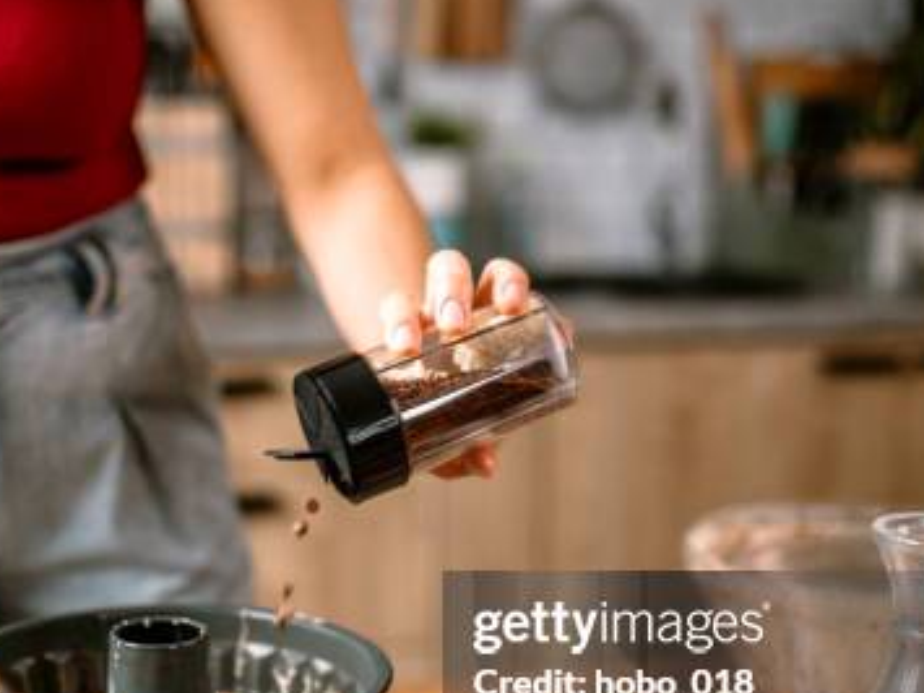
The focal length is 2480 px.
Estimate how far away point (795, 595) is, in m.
1.311
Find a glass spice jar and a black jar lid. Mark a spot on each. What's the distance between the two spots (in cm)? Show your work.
Glass spice jar: at (433, 397), depth ~ 123.0 cm
Black jar lid: at (352, 428), depth ~ 118.7 cm
Offset in the image plane ~ 4.4 cm
Depth offset = 123.0 - 118.7 = 4.3 cm
Straight-line distance = sqrt(offset in the image plane**2 + depth offset**2) = sqrt(4.4**2 + 4.3**2) = 6.2 cm
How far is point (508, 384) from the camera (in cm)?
126.3
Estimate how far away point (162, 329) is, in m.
1.589
